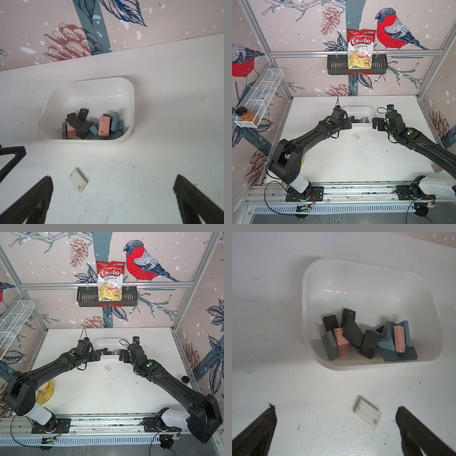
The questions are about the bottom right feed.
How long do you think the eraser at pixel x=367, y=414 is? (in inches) about 1.9 inches
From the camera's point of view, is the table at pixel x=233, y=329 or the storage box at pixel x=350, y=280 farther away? the storage box
